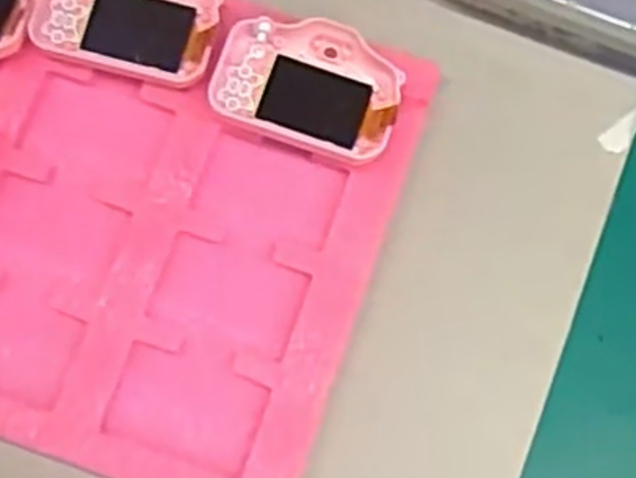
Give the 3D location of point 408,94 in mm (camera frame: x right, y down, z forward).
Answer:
(42, -68, 438)

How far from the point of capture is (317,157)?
16.98 inches

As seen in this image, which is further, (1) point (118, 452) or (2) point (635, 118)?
(2) point (635, 118)

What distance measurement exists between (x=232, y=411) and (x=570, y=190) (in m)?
0.192

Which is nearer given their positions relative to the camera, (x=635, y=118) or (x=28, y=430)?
(x=28, y=430)

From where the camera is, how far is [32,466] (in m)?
0.403

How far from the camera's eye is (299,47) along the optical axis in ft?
1.431

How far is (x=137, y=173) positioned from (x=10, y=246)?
0.066m

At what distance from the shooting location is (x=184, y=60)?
0.434 metres

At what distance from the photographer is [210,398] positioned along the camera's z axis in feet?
1.326

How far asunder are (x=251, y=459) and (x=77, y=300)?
0.344 feet

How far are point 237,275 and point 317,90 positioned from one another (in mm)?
94

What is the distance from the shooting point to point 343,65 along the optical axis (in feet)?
1.439

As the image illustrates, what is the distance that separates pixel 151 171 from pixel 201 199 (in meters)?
0.027

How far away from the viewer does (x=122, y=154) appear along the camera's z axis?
1.417ft

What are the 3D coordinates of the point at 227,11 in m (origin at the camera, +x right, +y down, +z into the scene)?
(-0.042, -0.107, 0.437)

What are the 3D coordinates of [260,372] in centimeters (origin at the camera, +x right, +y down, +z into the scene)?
(-2.5, 5.8, 40.6)

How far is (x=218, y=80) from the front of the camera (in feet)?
1.391

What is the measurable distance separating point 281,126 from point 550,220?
138 millimetres

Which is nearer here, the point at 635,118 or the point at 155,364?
the point at 155,364

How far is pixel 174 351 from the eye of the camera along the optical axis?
40.9cm
